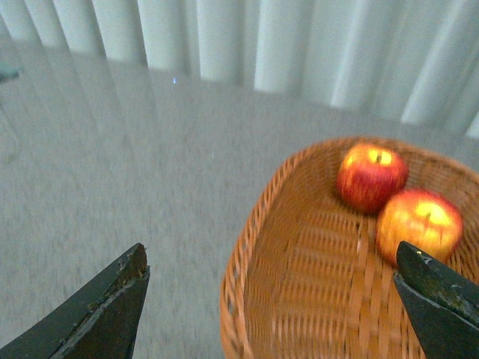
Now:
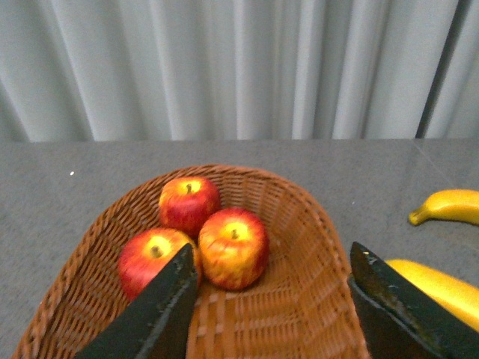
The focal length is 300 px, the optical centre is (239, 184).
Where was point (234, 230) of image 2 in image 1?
[430, 212]
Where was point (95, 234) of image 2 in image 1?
[285, 177]
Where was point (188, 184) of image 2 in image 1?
[379, 154]
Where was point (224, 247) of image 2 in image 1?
[424, 226]
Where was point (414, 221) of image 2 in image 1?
out of view
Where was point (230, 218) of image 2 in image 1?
[424, 198]
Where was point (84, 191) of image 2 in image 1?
[249, 135]
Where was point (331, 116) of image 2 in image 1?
out of view
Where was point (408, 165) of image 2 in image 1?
out of view
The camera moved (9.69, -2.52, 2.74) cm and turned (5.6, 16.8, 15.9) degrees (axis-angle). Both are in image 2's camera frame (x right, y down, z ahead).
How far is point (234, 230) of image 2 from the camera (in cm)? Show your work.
Same point in image 1: (430, 212)
Lens distortion: small
Without the rotation = (430, 212) rotated by (-5.6, -16.8, -15.9) degrees = (329, 200)
Parallax in x = 329 − 234 = 95 px
Pixels from centre = 329 − 239 = 90 px
Depth = (focal length × move right − pixels from centre × move ahead) / parallax = (300 × 9.69 − 90 × 2.74) / 95 = (2907 − 246.6) / 95 = 2660.4 / 95 = 28.0 cm
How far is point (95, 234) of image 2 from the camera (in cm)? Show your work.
Same point in image 1: (285, 177)
Lens distortion: small
Without the rotation = (285, 177) rotated by (-5.6, -16.8, -15.9) degrees = (198, 206)
Parallax in x = 198 − 95 = 103 px
Pixels from centre = 198 − 239 = -41 px
Depth = (focal length × move right − pixels from centre × move ahead) / parallax = (300 × 9.69 − (-41) × 2.74) / 103 = (2907 − (-112.34)) / 103 = 3019.34 / 103 = 29.3 cm
